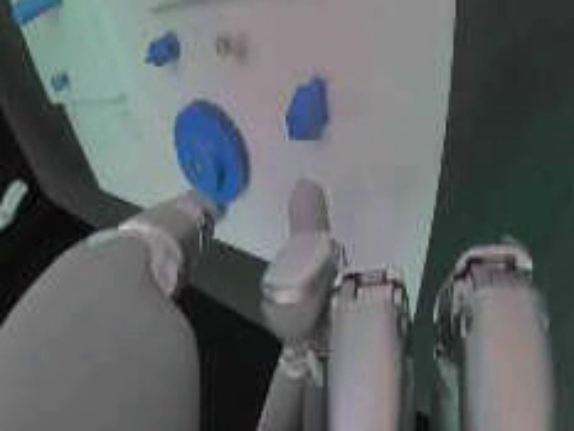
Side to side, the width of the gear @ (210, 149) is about 5.8 cm.
